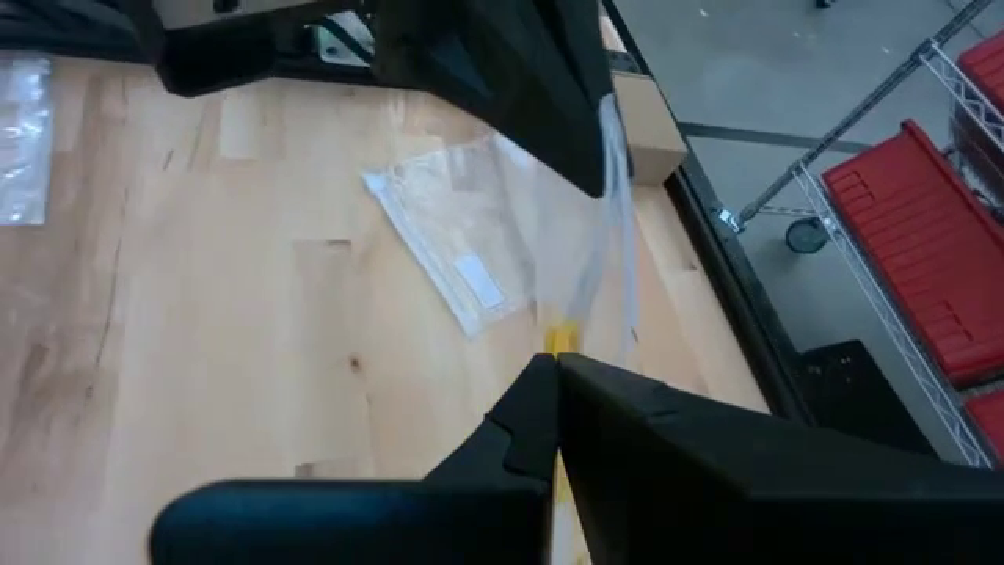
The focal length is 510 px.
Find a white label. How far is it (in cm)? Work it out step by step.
Position in the image: (468, 266)
Edges: (462, 256), (496, 306)
Size in the image = sqrt((496 - 462)**2 + (306 - 256)**2) = 60 px
True size ~ 4.8 cm
Distance = focal length * true size / size in the image = 510 * 4.8 / 60 = 40.8 cm
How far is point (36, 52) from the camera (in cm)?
37.1
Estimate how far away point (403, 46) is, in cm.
14.5
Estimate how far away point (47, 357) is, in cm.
27.6
